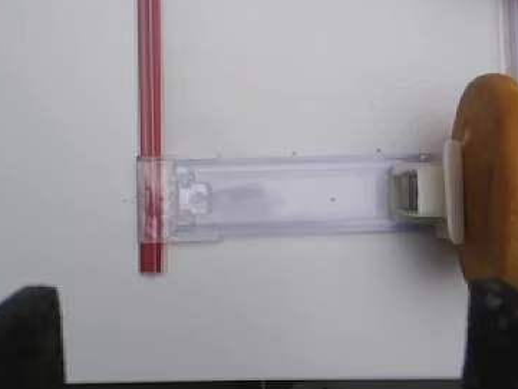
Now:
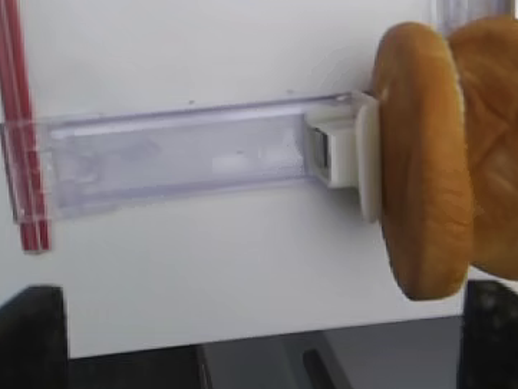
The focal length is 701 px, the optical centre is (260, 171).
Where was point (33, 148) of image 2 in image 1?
[160, 180]
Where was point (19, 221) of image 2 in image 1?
[140, 243]
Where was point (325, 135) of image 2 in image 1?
[412, 176]
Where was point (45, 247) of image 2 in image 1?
[158, 270]
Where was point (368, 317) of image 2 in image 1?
[443, 367]
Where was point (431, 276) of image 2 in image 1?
[512, 270]
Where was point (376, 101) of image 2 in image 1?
[459, 142]
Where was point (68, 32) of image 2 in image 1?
[200, 88]
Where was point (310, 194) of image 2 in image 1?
[394, 241]
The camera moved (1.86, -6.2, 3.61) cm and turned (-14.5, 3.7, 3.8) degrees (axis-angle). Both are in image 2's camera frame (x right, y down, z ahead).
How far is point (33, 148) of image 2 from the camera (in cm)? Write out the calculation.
Match in image 1: (160, 180)
Lens distortion: small
Corrected for the turn = (160, 180) rotated by (14.5, -3.7, -3.8) degrees = (104, 7)
Parallax in y = 7 − 148 = -141 px
Pixels from centre = 7 − 171 = -164 px
Depth = (focal length × move down − pixels from centre × move ahead) / parallax = (701 × (-6.2) − (-164) × 3.61) / (-141) = (-4346.2 − (-592.04)) / (-141) = -3754.16 / (-141) = 26.6 cm
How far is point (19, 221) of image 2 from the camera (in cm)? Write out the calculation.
Match in image 1: (140, 243)
Lens distortion: small
Corrected for the turn = (140, 243) rotated by (14.5, -3.7, -3.8) degrees = (91, 74)
Parallax in y = 74 − 221 = -147 px
Pixels from centre = 74 − 171 = -97 px
Depth = (focal length × move down − pixels from centre × move ahead) / parallax = (701 × (-6.2) − (-97) × 3.61) / (-147) = (-4346.2 − (-350.17)) / (-147) = -3996.03 / (-147) = 27.2 cm
